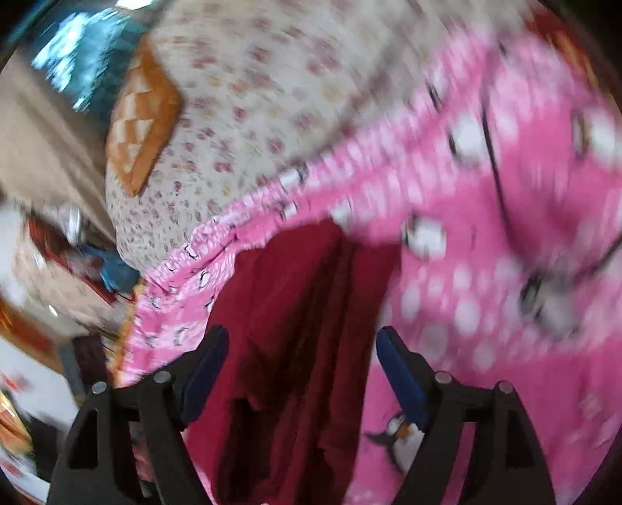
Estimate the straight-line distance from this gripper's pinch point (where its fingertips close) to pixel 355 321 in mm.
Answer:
45

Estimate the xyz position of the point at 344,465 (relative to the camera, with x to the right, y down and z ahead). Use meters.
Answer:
(0.025, 0.117, 0.101)

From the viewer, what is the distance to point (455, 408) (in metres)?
0.053

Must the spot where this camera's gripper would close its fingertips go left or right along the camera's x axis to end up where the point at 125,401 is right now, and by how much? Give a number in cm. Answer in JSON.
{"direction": "left", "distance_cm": 6.3}

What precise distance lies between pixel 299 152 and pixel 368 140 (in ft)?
0.321

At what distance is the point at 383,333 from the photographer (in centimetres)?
10.3

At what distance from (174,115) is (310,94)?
11.45 inches

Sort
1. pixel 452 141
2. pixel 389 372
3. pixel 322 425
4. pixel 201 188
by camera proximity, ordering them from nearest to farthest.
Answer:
pixel 389 372, pixel 322 425, pixel 452 141, pixel 201 188

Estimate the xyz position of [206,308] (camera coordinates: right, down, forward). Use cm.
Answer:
(-17.8, 8.1, 42.0)

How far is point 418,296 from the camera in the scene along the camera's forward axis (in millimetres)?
138

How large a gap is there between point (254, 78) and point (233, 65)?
48 mm

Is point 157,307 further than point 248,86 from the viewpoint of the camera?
Yes

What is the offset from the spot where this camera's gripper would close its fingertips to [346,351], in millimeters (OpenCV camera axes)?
(28, 19, 16)

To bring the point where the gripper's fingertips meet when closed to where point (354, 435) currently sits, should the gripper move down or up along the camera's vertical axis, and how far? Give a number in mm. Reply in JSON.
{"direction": "down", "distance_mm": 62}

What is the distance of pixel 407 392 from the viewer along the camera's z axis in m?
0.072

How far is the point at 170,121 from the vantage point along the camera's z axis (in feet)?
1.213

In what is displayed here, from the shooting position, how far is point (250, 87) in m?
0.299

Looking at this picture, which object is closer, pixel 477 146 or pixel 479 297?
pixel 479 297

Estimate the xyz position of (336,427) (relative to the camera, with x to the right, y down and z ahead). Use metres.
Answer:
(0.021, 0.095, 0.115)

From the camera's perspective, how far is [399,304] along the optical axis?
14.5 cm

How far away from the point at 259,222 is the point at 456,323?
1.117 feet

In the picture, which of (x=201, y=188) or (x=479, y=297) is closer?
(x=479, y=297)

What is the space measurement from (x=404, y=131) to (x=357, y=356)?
0.231m

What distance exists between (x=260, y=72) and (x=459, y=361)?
42.2 centimetres

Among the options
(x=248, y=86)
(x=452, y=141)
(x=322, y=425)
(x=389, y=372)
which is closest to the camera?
(x=389, y=372)

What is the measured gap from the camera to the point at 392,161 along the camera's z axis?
0.234 meters

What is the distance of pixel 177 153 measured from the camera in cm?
44.0
